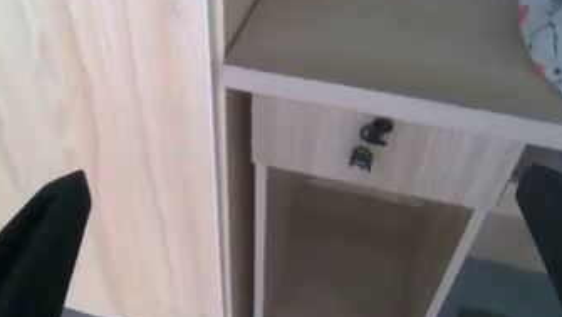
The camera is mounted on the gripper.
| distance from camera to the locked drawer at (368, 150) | 60.3 cm. |
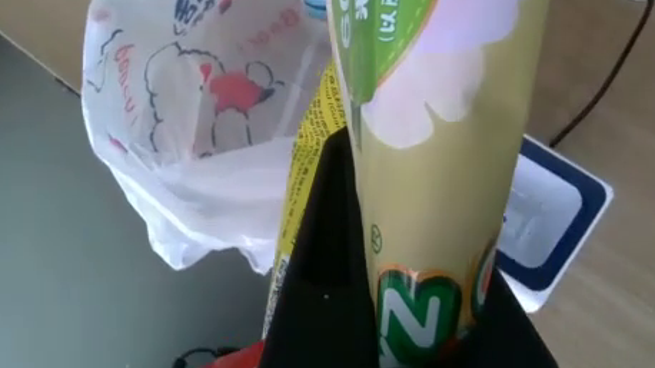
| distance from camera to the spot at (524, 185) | 32.4 cm. |
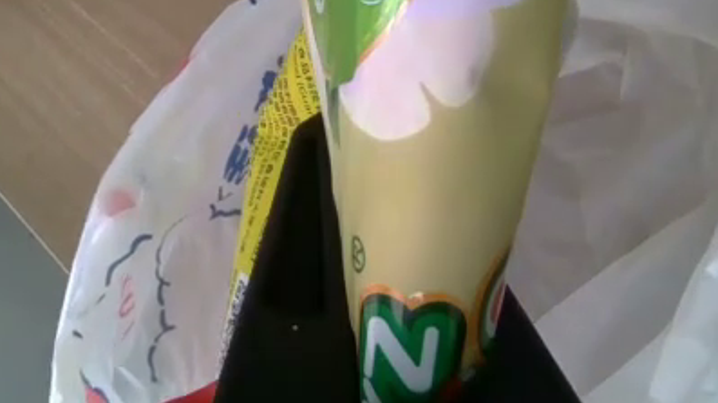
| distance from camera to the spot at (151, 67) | 38.5 cm. |
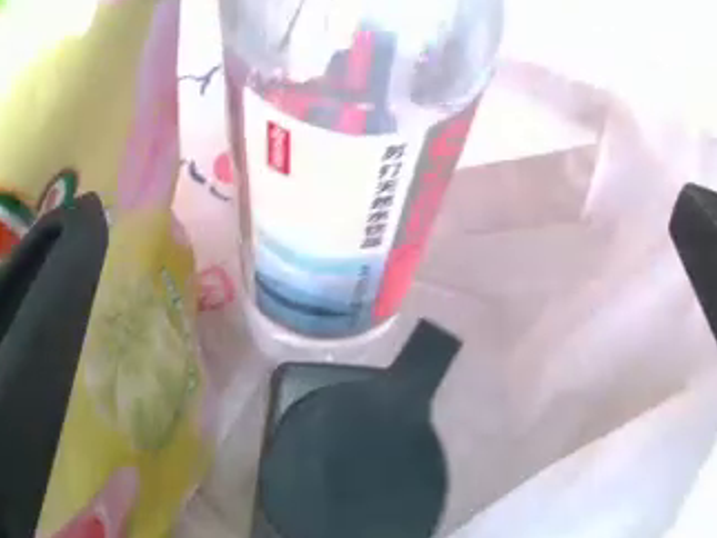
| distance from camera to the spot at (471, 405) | 25.3 cm. |
